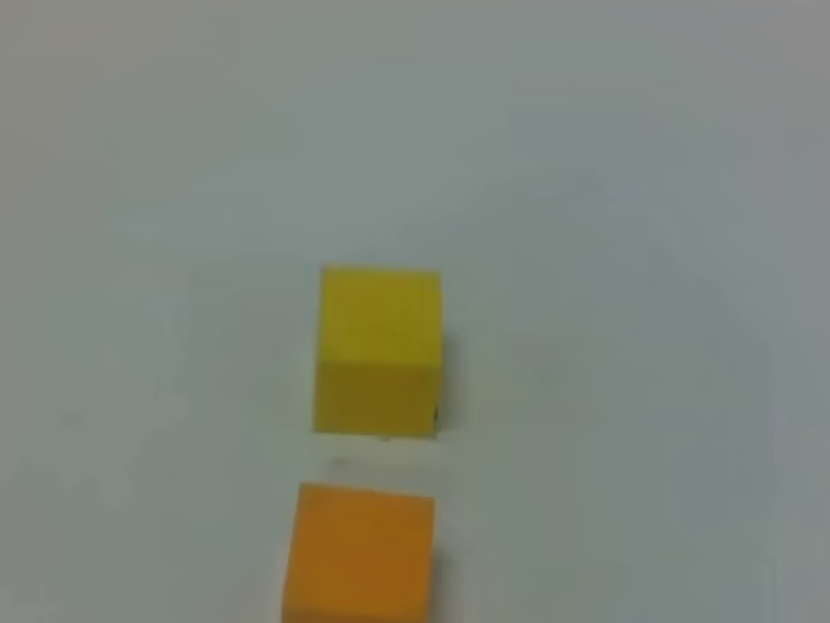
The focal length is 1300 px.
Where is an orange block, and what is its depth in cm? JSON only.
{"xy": [357, 596], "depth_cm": 36.0}
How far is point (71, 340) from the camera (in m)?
0.461
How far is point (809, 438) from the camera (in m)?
0.456
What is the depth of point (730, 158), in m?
0.545
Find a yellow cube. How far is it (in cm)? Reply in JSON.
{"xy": [380, 346], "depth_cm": 41.5}
